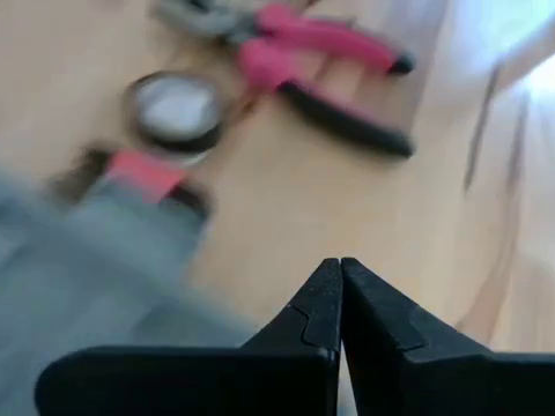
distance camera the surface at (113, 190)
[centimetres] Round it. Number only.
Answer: 15
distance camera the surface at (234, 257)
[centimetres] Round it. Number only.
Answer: 17
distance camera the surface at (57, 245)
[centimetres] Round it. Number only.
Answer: 14
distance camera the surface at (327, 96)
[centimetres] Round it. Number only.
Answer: 22
